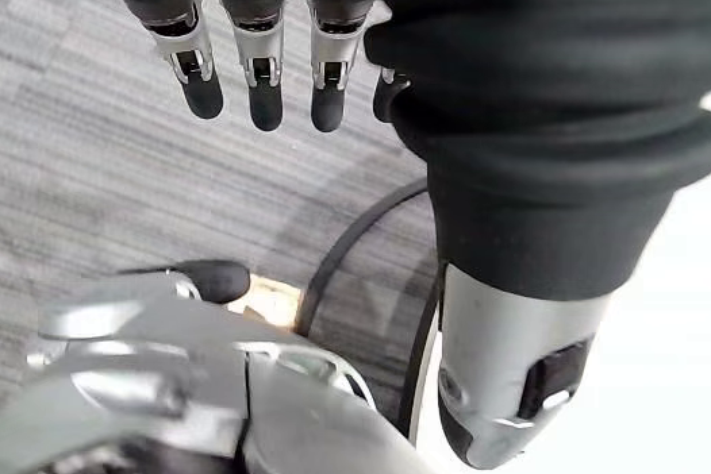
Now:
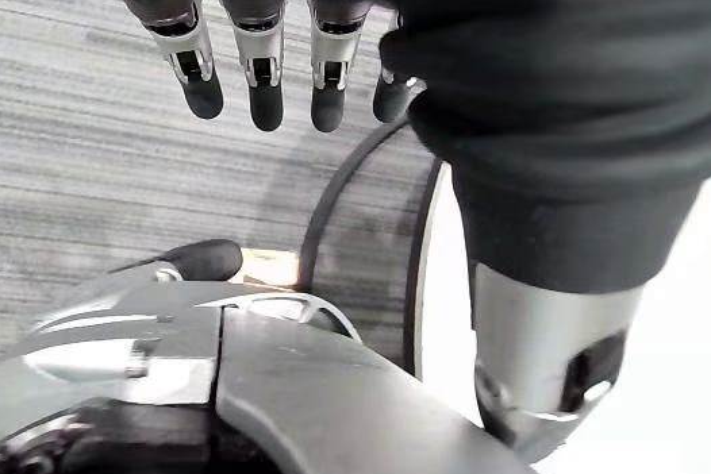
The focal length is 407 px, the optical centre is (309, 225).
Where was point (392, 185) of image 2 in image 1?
[408, 244]
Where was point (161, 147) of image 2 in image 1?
[197, 163]
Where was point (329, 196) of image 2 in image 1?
[344, 241]
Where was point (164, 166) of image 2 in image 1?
[196, 181]
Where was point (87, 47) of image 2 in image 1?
[152, 58]
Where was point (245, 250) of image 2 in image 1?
[254, 277]
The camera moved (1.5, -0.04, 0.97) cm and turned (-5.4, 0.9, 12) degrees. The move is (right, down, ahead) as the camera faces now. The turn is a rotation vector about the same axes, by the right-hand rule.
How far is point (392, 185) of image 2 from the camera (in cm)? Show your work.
Match in image 1: (408, 244)
Lens distortion: small
Corrected for the turn = (408, 244) rotated by (5.4, -0.9, -12) degrees = (399, 186)
Disparity in x = 399 - 392 = 7 px, too small to triangulate
Depth ≈ 68.4 cm
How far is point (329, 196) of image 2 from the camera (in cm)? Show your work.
Match in image 1: (344, 241)
Lens distortion: small
Corrected for the turn = (344, 241) rotated by (5.4, -0.9, -12) degrees = (336, 196)
Disparity in x = 336 - 329 = 7 px, too small to triangulate
Depth ≈ 65.5 cm
